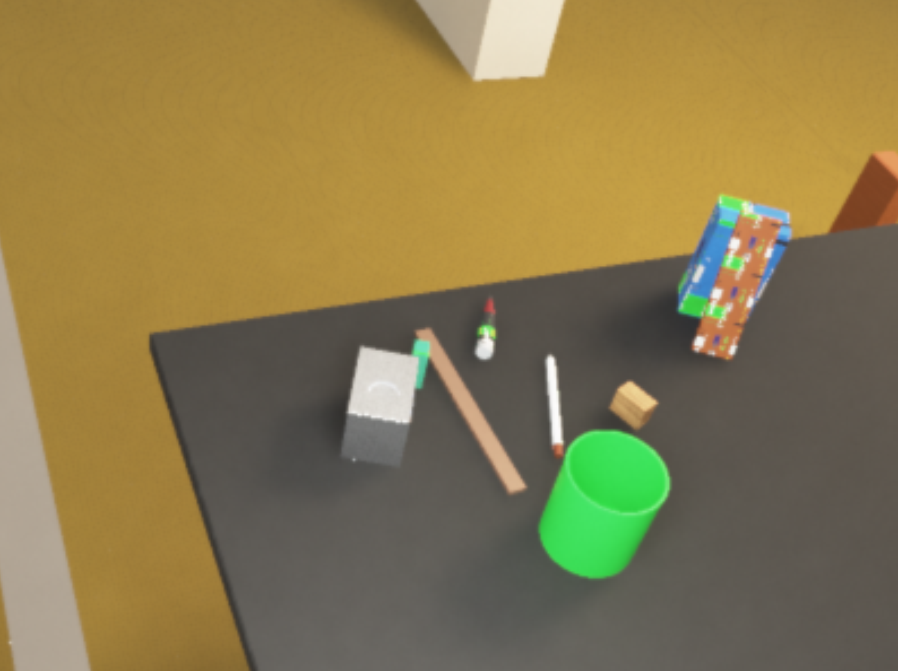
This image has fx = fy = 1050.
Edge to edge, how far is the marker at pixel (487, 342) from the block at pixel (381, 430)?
4 inches

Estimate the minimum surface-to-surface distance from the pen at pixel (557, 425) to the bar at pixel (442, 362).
2 inches

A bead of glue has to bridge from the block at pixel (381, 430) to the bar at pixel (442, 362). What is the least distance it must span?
2 inches

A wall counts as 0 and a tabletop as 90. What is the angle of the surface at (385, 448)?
0 degrees

